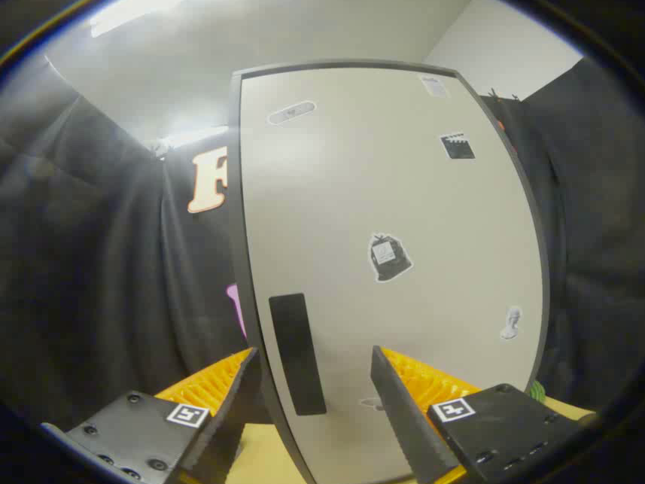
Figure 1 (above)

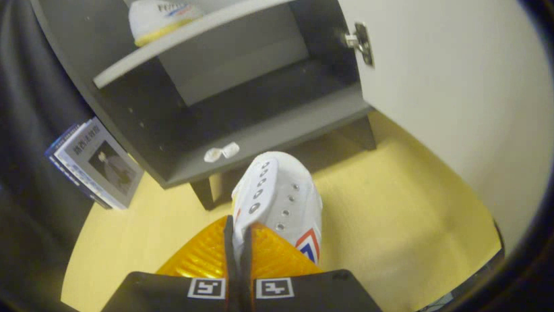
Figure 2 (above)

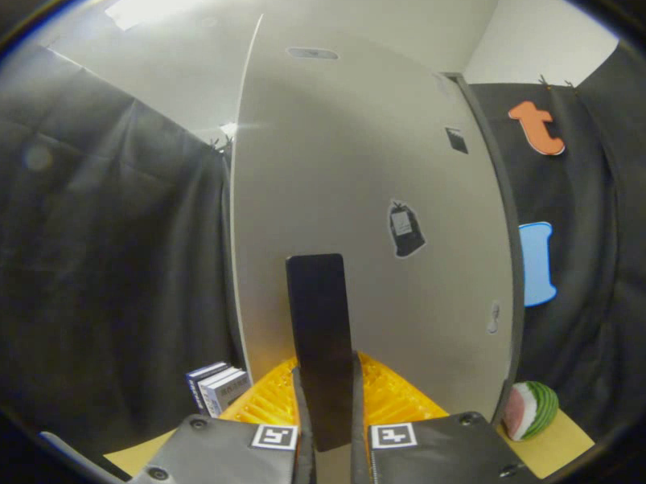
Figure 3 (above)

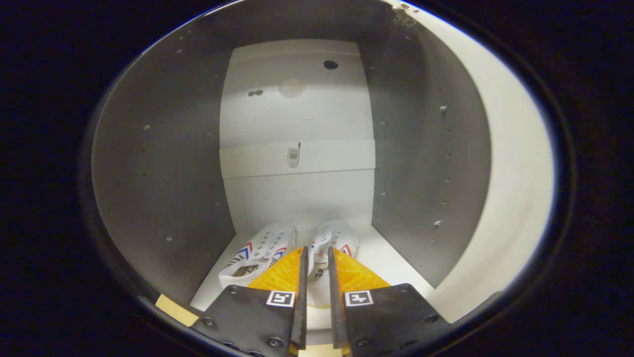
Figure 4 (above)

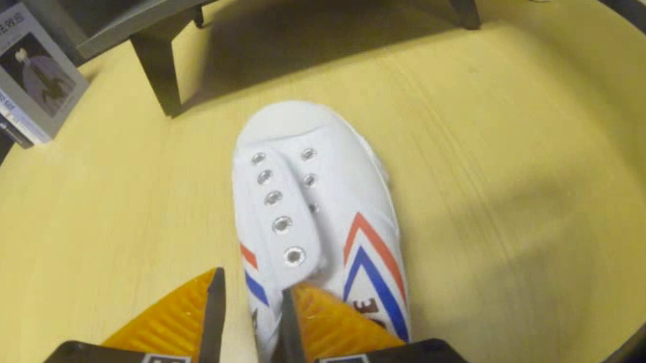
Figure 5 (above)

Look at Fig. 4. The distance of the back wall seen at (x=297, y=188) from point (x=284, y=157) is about 76 mm.
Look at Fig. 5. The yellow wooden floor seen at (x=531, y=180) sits 180 mm from the camera.
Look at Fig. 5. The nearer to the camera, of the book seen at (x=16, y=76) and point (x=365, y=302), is point (x=365, y=302).
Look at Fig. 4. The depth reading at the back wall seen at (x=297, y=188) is 325 mm.
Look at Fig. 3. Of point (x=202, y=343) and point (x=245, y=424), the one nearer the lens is point (x=245, y=424).
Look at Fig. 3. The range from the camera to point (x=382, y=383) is 102 mm.
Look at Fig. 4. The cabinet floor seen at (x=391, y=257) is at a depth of 238 mm.
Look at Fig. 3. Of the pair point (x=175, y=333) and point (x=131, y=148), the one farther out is point (x=175, y=333).
